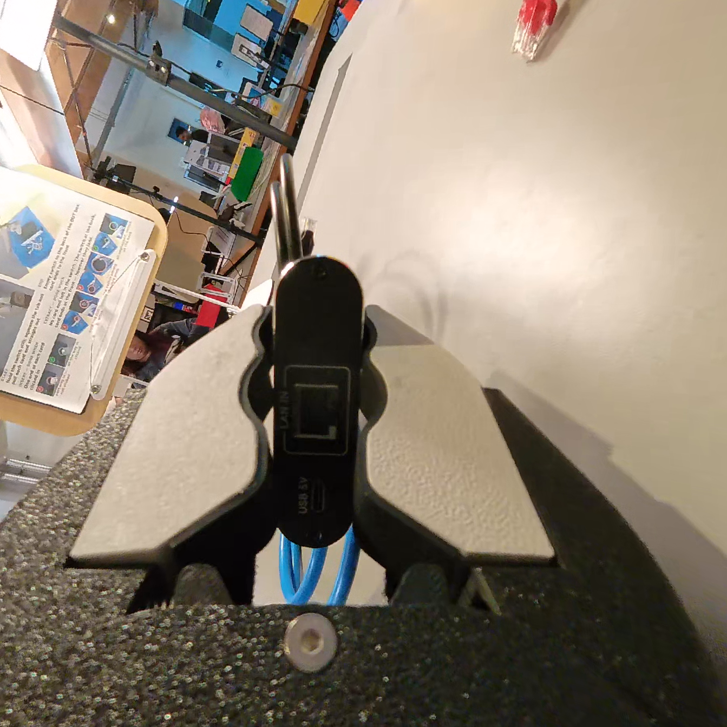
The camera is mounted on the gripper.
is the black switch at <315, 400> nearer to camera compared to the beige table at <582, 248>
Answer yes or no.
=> Yes
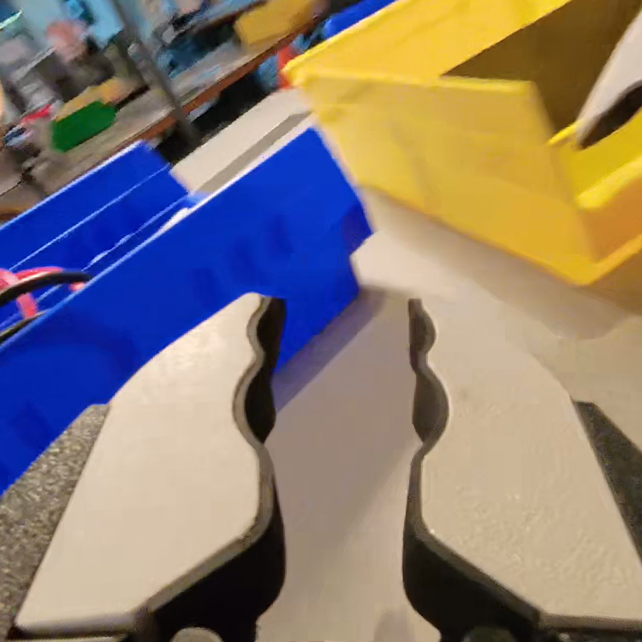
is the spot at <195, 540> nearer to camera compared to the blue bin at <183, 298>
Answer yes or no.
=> Yes
